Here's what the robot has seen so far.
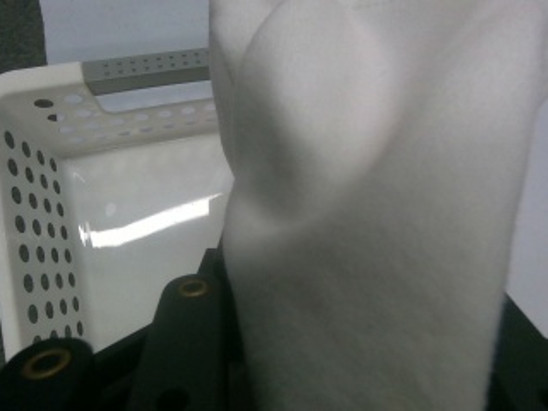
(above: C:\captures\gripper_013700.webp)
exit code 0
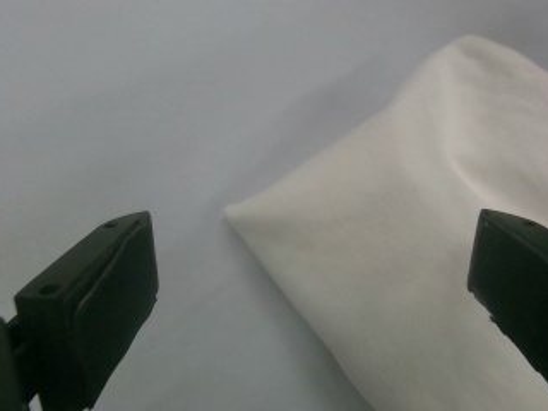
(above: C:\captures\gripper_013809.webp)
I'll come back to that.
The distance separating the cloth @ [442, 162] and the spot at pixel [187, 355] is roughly 0.124 m.
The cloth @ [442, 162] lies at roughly 0.137 m from the camera.
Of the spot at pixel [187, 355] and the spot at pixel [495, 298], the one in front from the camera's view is the spot at pixel [495, 298].
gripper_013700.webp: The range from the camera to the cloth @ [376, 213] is 0.063 m.
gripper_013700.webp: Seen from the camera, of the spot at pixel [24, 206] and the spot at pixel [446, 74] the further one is the spot at pixel [24, 206].
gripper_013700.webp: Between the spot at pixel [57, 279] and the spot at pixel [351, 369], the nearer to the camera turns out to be the spot at pixel [351, 369].
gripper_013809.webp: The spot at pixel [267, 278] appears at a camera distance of 0.168 m.
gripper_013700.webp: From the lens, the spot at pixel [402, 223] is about 0.060 m away.
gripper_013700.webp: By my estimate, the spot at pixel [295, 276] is 0.069 m from the camera.
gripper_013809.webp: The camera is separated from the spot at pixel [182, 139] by 0.190 m.
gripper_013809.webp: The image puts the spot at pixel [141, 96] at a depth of 0.195 m.
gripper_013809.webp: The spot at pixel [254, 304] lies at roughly 0.163 m from the camera.
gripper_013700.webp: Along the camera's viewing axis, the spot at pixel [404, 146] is 0.064 m out.
